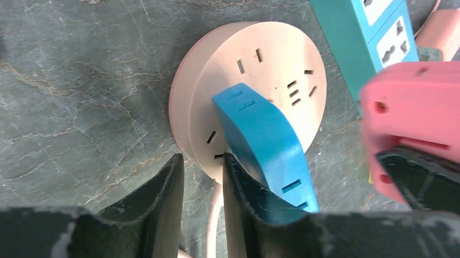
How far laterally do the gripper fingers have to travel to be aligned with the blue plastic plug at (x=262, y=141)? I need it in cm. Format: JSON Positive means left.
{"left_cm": -2.4}

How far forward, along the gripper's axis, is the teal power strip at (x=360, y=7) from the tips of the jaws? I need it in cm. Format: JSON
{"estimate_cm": 8.5}

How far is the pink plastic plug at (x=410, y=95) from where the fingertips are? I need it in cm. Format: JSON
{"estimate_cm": 9.8}

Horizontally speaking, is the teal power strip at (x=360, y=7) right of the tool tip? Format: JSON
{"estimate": true}

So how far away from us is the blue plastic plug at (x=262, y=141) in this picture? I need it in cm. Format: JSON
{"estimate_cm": 10.2}

